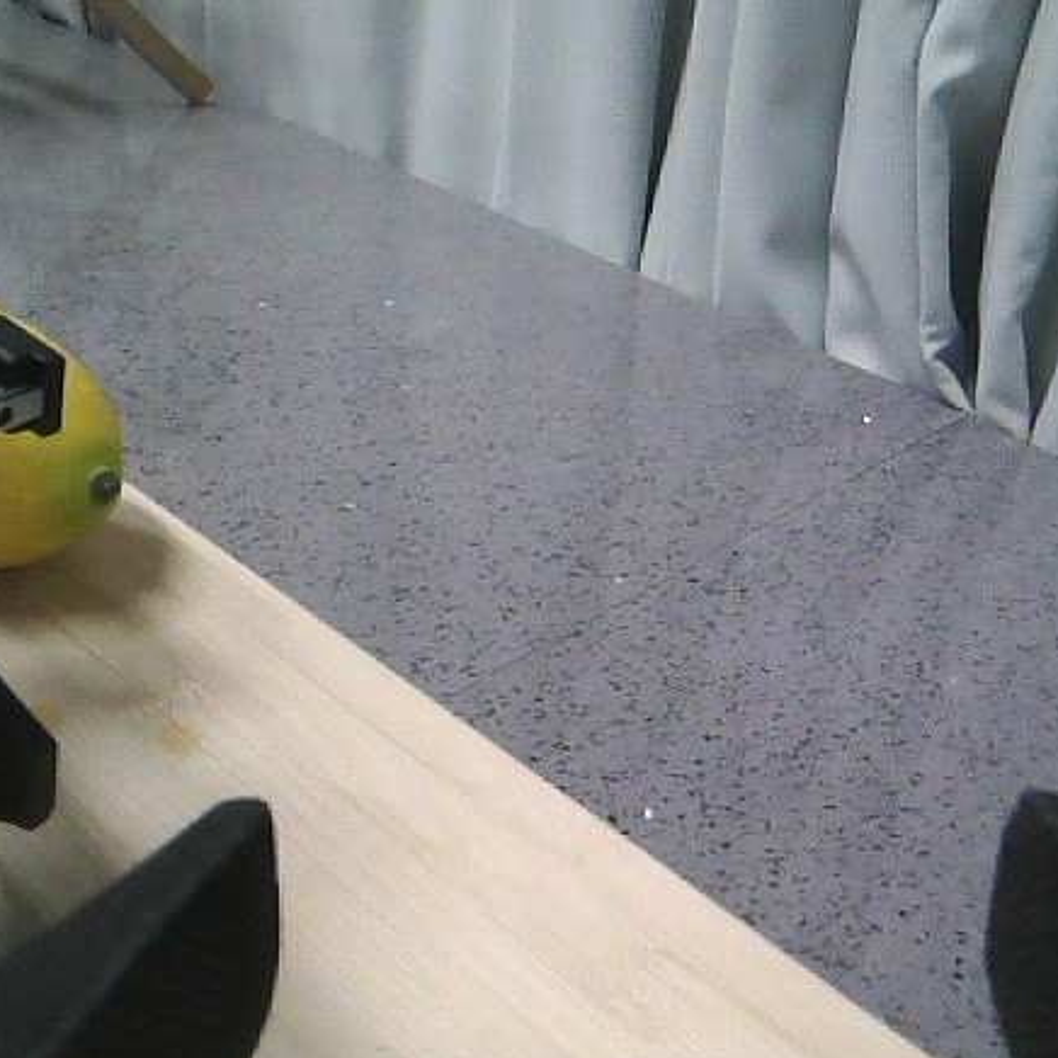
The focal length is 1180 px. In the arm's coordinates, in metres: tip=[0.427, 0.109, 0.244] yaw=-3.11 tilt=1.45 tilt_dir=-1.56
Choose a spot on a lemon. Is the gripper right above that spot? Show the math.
Lemon: pixel (30, 464)
Spot straight below the gripper: below the picture
Gap right in the picture ~ -0.135 m
Gap up in the picture ~ 0.162 m
Picture right, in the arm's axes = (cos(yaw), sin(yaw)) = (cos(-3.11), sin(-3.11)) = (-1.000, -0.032)
Picture up, in the arm's axes = (-sin(yaw), cos(yaw)) = (0.032, -1.000)
Move = gap right * picture right + gap up * picture up = -0.135 * (-1.000, -0.032) + 0.162 * (0.032, -1.000) = (0.140, -0.158) m
Target = tip + move = (0.427, 0.109) + (0.140, -0.158) = (0.567, -0.049) m
Length of the move = sqrt(0.140**2 + (-0.158)**2) = 0.211 m
Lined up (within 0.02 m)? 0.211 >= 0.02, so no
